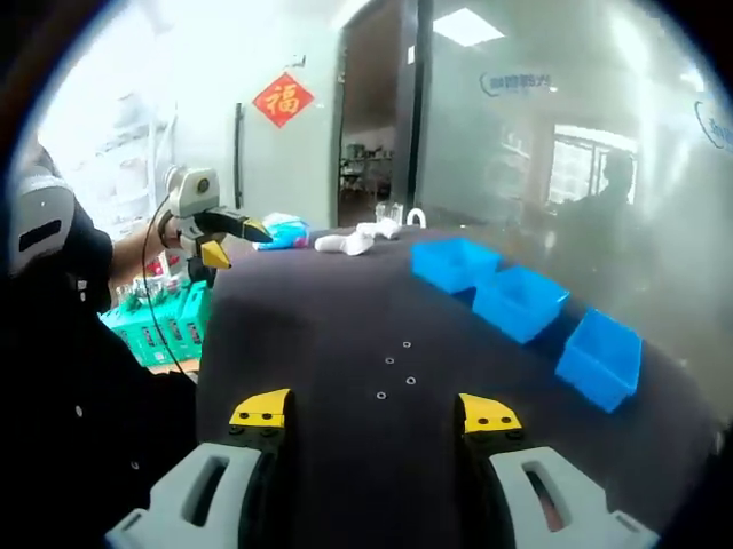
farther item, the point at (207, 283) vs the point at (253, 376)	The point at (207, 283).
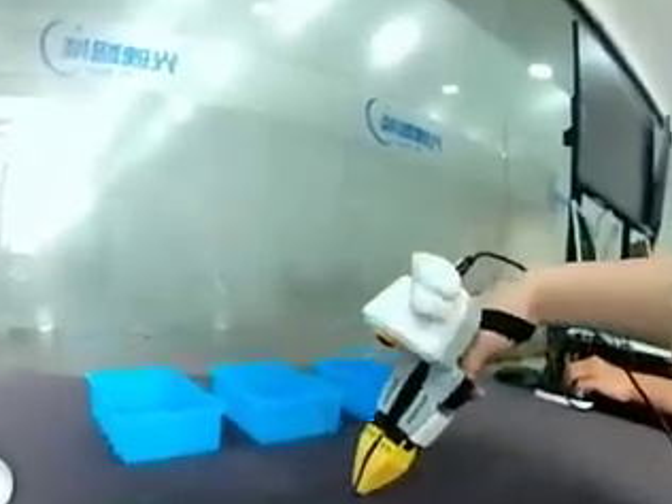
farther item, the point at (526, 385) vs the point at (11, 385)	The point at (526, 385).
